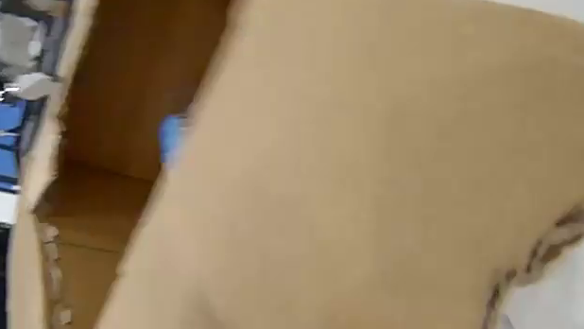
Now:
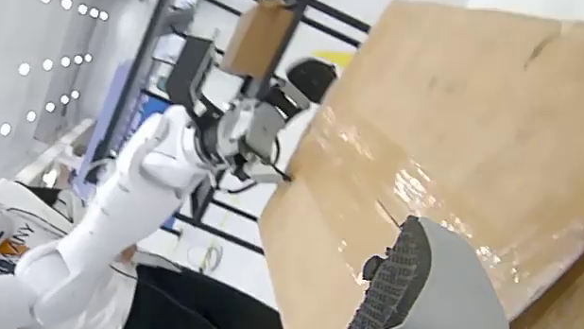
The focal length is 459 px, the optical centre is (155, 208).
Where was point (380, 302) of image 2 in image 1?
moved
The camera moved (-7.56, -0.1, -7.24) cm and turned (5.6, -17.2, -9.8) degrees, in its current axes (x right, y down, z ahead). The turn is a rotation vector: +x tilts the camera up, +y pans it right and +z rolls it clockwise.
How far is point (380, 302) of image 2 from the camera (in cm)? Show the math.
In image 1: it moved, so can't triangulate
Depth ≈ 9.1 cm
